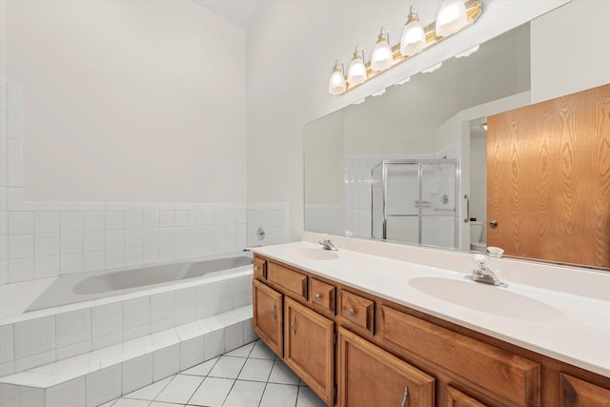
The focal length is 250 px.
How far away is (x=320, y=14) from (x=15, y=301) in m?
2.82

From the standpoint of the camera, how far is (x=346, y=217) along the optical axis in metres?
1.74

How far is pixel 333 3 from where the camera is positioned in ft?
5.96

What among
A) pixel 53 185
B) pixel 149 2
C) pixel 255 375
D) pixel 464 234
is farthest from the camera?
pixel 149 2

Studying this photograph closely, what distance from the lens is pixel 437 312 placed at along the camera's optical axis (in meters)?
0.71

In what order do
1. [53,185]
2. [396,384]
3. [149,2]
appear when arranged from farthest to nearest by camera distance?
[149,2]
[53,185]
[396,384]

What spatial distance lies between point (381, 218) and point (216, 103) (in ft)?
7.72

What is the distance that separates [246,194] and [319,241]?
4.95 feet

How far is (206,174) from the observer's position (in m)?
2.80

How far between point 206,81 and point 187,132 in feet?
2.09

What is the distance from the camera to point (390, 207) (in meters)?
1.46

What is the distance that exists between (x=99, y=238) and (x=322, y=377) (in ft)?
7.17

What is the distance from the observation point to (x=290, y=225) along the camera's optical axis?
2301 mm

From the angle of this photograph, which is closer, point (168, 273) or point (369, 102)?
point (369, 102)

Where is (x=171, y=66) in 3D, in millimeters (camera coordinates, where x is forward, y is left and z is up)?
(2551, 1375, 1410)

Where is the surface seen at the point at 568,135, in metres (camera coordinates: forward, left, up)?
(0.85, -0.90, 0.23)

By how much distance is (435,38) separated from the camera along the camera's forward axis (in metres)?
1.22

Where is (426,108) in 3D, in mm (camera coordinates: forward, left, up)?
(1302, -637, 500)

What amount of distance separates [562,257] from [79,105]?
127 inches

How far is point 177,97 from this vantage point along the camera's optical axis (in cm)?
259

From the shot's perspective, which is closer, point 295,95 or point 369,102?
point 369,102

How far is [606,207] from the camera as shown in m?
0.77

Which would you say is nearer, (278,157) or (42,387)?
(42,387)
